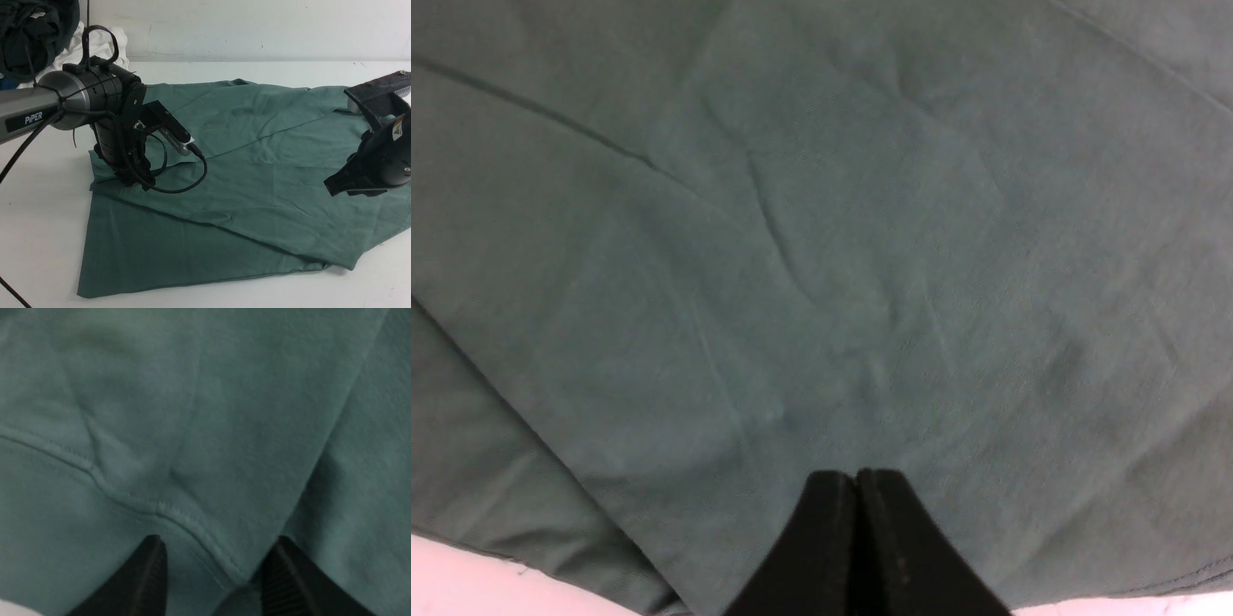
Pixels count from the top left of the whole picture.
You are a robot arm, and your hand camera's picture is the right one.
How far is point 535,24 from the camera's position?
232mm

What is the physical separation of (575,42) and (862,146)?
0.085 m

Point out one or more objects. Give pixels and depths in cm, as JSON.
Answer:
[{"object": "green cloth", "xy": [815, 248], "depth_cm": 23.3}]

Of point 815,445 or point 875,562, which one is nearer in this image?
point 875,562

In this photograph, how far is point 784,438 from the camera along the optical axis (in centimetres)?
23.2

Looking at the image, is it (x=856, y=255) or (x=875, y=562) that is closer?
(x=875, y=562)

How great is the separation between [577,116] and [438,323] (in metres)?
0.068

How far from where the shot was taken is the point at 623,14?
0.233 meters

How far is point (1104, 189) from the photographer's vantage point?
9.41 inches

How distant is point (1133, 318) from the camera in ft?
0.788

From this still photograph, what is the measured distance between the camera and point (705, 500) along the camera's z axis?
22.9 cm

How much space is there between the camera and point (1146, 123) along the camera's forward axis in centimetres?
24.1

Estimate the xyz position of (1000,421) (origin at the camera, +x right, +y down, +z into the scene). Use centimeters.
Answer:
(5.1, 3.3, 23.6)

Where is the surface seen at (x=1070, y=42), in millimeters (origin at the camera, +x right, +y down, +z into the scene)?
(71, -76, 239)

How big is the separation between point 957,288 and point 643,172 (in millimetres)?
94

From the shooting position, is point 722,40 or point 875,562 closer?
point 875,562

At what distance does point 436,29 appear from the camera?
232 mm

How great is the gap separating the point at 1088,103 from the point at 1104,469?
0.348 ft
